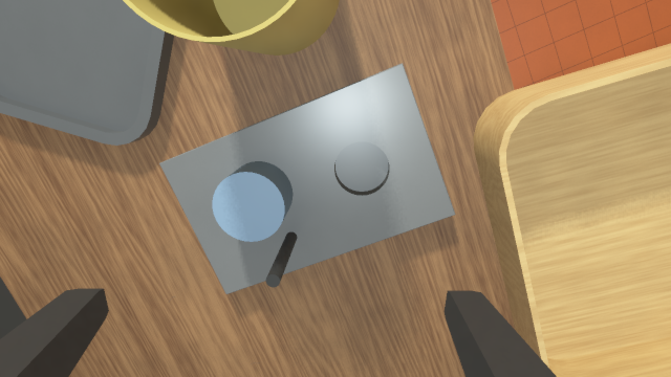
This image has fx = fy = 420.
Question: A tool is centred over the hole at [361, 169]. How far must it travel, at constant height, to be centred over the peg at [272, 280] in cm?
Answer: 6

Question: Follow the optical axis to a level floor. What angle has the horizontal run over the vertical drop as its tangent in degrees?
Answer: 15

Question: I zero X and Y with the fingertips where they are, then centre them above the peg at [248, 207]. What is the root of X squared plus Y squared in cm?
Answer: 5

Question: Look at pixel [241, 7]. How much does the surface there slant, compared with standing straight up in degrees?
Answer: 90

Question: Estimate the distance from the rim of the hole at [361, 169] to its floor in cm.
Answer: 1

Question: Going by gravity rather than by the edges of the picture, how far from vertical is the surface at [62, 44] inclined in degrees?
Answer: 90

